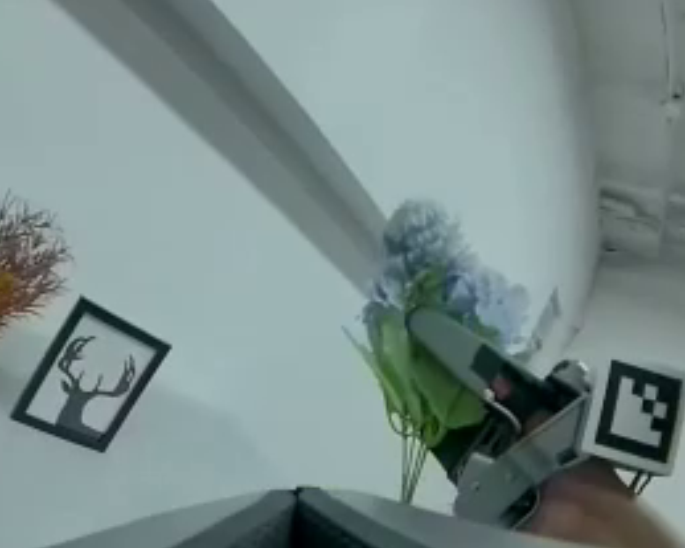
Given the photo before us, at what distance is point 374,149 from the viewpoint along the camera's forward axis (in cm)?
100.2

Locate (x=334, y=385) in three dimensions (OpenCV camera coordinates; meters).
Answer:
(-0.025, 0.397, 1.392)

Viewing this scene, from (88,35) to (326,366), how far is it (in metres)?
1.139

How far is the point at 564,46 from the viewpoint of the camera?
1.657m

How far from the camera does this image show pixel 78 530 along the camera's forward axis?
0.326 meters

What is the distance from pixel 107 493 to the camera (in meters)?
0.424

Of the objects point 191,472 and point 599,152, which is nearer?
point 191,472

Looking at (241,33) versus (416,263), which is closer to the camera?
(416,263)

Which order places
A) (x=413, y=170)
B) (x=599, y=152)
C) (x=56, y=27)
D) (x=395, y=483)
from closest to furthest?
(x=56, y=27) → (x=413, y=170) → (x=395, y=483) → (x=599, y=152)

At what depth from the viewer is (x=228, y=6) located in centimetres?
65.0

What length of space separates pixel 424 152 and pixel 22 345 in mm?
1110

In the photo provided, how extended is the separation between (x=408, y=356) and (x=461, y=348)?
39 mm

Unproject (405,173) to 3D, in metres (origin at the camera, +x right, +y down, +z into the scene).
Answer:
(0.179, -0.281, 1.108)

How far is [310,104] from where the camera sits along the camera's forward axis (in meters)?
0.834

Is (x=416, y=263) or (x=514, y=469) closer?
(x=514, y=469)

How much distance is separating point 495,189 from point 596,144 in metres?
1.359

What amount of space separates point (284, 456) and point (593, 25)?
7.901 feet

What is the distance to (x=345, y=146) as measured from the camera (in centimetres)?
93.1

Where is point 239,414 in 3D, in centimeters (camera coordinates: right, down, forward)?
(-30.6, 42.1, 112.1)

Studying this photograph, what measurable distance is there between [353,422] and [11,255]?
138.7 centimetres

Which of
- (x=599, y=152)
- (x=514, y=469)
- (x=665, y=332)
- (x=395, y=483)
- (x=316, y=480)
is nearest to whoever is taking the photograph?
(x=514, y=469)

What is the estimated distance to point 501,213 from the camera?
5.162 ft

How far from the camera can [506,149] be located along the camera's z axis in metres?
1.479
